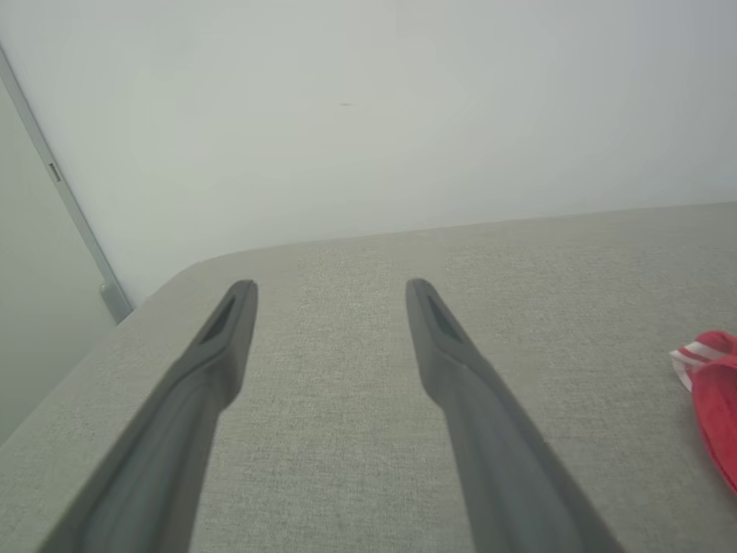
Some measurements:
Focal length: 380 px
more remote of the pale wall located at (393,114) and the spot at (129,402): the pale wall located at (393,114)
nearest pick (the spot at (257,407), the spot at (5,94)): the spot at (257,407)
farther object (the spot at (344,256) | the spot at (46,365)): the spot at (46,365)
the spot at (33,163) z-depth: 68.2 cm
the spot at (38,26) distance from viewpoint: 59.8 cm
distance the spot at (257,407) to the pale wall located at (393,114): 52.3 cm
